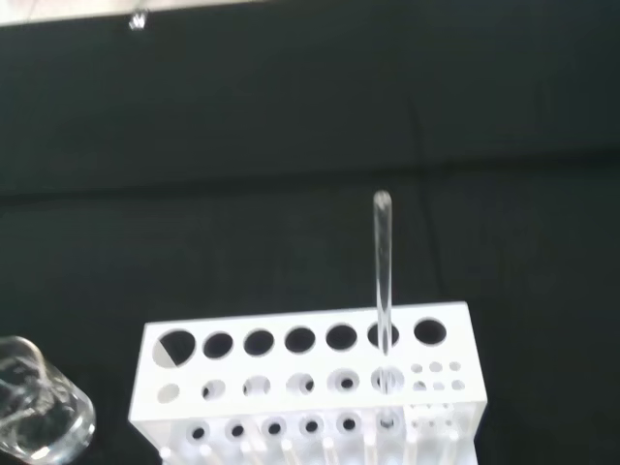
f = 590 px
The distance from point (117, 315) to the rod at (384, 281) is 312mm.
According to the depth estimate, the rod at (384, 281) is 310mm from the camera.
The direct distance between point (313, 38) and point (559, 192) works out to 370mm.
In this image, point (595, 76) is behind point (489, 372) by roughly 202mm.
